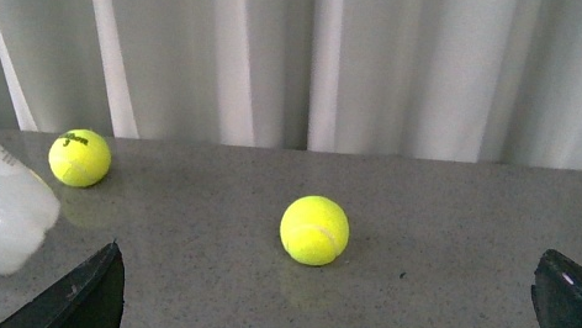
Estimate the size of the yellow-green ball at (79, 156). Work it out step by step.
True size ≈ 6.6 cm
Endpoints: (79, 130), (79, 186)
Apparent size = 186 - 130 = 56 px
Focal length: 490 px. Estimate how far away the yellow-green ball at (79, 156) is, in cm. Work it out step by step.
Depth = focal length · true size / apparent size = 490 · 6.6 / 56 = 57.8 cm
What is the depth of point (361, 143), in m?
0.686
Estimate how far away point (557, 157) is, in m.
0.665
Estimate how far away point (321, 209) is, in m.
0.465
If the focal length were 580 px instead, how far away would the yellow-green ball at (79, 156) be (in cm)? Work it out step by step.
Depth = focal length · true size / apparent size = 580 · 6.6 / 56 = 68.4 cm
